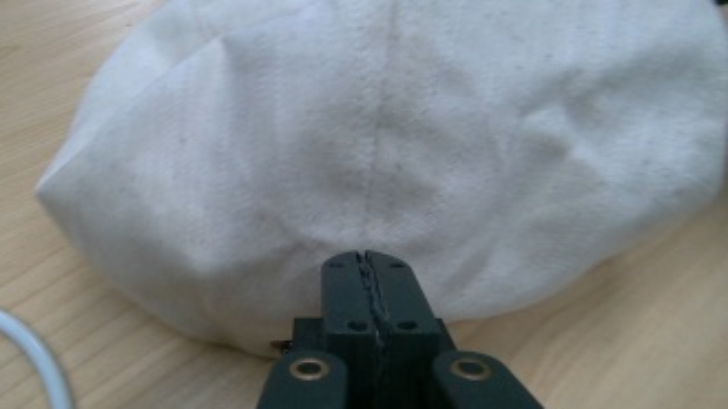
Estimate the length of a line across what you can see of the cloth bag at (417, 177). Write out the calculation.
True span ≈ 17.4 cm
Edges: (43, 177), (720, 177)
Span in pixels = 720 - 43 = 677 px
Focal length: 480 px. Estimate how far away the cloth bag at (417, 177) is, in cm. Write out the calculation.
Distance = focal length * true span / span in pixels = 480 * 17.4 / 677 = 12.3 cm
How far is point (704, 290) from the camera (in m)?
0.162
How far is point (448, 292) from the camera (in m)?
0.116
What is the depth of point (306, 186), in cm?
11.2
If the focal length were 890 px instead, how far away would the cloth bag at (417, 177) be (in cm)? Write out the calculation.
Distance = focal length * true span / span in pixels = 890 * 17.4 / 677 = 22.9 cm
